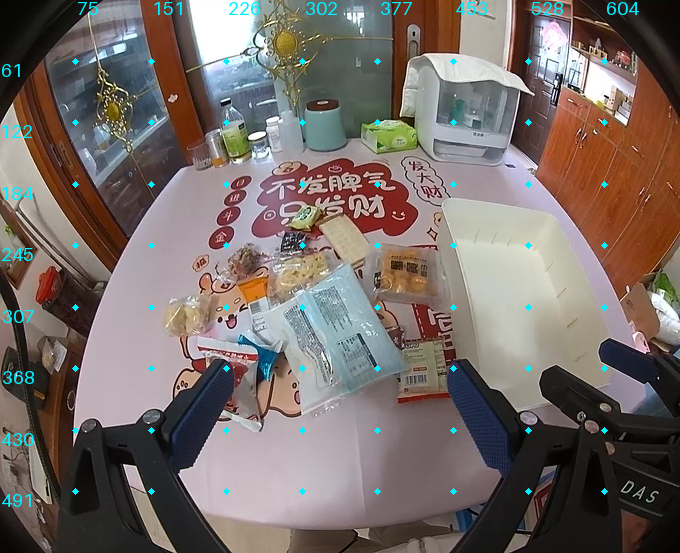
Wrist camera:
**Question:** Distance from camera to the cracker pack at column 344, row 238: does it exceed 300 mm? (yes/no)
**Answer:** Yes.

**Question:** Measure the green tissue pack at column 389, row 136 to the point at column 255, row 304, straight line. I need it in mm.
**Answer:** Around 513 mm.

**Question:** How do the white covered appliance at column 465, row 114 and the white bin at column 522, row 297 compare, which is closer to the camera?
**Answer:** Pretty sure it's the white bin.

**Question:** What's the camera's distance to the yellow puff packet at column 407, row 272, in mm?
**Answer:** Roughly 327 mm.

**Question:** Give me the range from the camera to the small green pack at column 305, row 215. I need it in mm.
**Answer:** It's roughly 443 mm from the lens.

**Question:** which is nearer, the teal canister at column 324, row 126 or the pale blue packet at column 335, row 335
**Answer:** Going with the pale blue packet.

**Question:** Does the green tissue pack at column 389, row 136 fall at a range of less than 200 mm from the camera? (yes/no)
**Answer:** No.

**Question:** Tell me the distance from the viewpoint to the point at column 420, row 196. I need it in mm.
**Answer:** 485 mm from the camera.

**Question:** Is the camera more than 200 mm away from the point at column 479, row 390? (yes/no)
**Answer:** No.

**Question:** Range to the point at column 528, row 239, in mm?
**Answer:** It's about 376 mm away.

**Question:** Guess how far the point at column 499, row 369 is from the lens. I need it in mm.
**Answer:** Roughly 280 mm from the viewpoint.

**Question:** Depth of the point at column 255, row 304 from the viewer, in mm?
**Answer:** Maybe 341 mm.

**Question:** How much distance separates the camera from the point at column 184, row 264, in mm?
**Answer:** The camera is 419 mm from the point at column 184, row 264.

